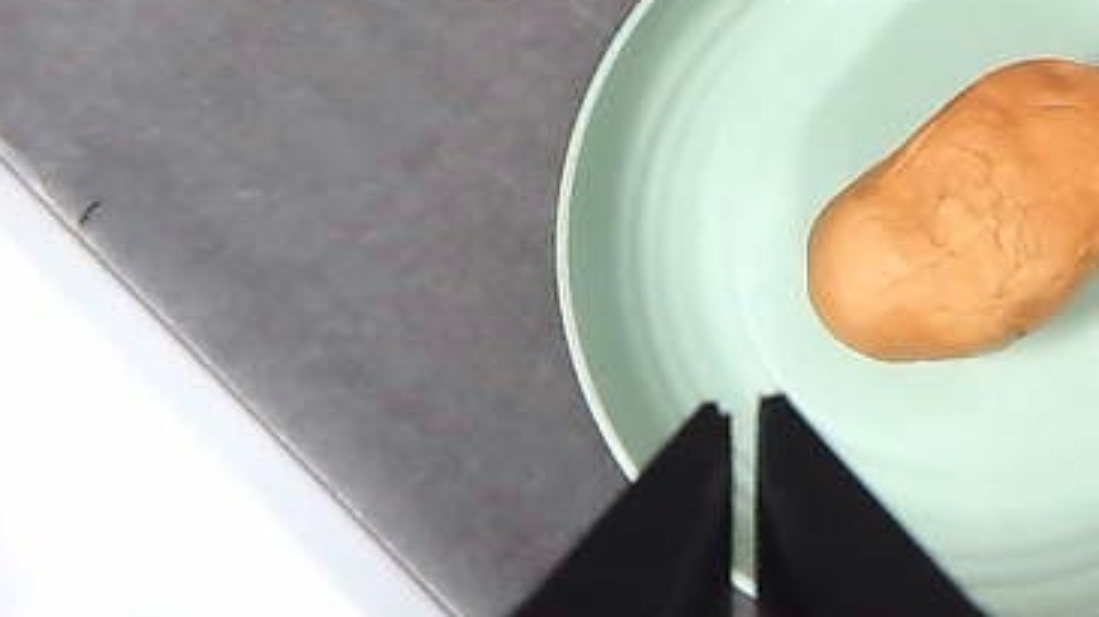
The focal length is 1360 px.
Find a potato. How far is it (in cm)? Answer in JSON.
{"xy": [958, 245], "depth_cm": 29.7}
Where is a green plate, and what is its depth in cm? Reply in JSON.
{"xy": [1097, 471], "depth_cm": 32.4}
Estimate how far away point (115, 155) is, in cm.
41.3
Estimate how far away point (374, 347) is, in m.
0.379
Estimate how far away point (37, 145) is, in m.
0.420
